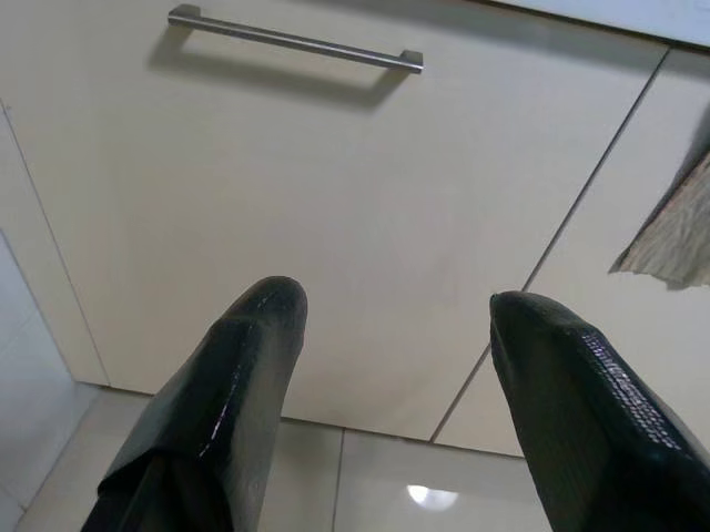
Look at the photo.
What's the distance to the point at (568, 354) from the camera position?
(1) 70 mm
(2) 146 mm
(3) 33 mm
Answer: 1
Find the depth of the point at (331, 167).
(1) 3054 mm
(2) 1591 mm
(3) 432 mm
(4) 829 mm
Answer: 3
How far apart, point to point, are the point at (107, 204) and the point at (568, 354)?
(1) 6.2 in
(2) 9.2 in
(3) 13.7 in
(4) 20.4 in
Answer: 4
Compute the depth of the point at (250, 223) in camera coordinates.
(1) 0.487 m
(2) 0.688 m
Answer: 1
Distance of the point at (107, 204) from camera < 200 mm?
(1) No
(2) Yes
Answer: 1
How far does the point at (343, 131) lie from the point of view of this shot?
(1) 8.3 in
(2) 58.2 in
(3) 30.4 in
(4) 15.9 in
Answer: 4
